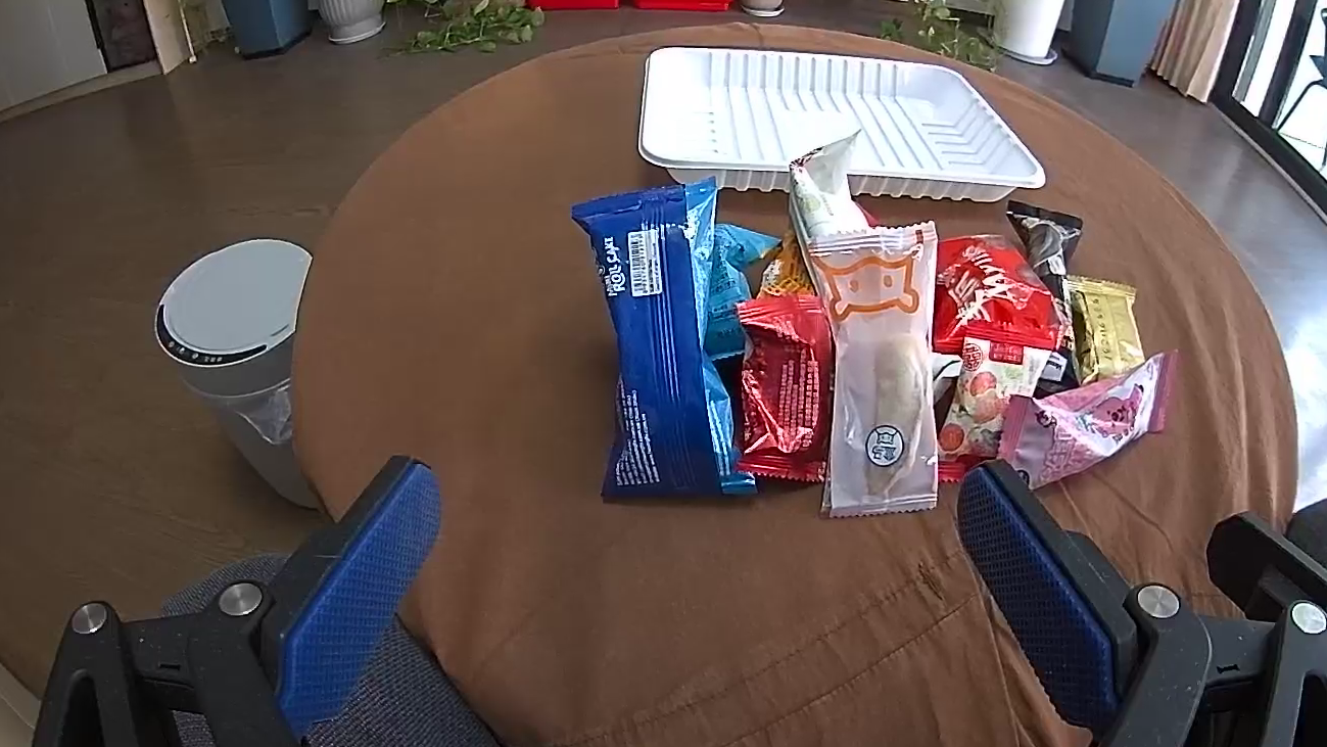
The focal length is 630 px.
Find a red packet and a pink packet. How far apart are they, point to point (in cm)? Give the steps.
Red packet: at (785, 392), depth ≈ 24.9 cm
Pink packet: at (1091, 417), depth ≈ 24.1 cm
Difference across the image ≈ 14.4 cm
Depth difference = 24.9 - 24.1 = 0.8 cm
Total distance = sqrt(difference across the image^2 + depth difference^2) = sqrt(14.4^2 + 0.8^2) = 14.4 cm
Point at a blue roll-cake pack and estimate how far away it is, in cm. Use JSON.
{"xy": [665, 346], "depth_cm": 23.6}
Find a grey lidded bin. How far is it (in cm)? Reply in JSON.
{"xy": [231, 360], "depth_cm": 51.5}
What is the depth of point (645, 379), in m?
0.236
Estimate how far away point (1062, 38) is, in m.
2.052
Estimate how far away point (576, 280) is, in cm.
34.3
